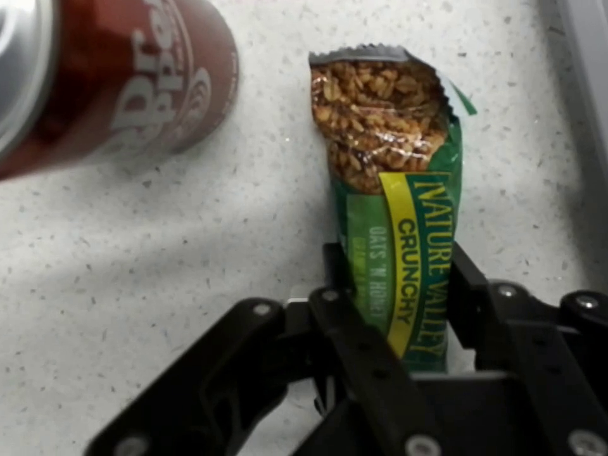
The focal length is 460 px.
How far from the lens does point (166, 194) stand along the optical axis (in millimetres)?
179

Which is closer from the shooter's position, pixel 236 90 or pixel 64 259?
pixel 236 90

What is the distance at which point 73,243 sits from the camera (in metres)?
0.19

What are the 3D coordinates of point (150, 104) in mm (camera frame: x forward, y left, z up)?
(100, 33, 27)

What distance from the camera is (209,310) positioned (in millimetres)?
188

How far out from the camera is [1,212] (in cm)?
18.8

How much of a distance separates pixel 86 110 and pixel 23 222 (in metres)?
0.13

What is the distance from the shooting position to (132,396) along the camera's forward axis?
20.2cm

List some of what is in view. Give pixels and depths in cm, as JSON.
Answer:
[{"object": "green granola bar", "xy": [392, 159], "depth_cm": 13.8}]

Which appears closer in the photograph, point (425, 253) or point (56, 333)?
point (425, 253)

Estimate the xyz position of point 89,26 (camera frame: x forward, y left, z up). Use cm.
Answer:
(7.3, 3.4, 3.2)

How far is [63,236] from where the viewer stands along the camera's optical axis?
0.615 feet

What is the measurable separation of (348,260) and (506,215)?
63mm

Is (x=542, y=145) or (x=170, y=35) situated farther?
(x=542, y=145)

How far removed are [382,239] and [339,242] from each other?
0.96 inches

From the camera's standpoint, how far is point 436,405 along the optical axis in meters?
0.09

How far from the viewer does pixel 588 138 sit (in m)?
0.16

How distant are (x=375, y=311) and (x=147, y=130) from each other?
87mm
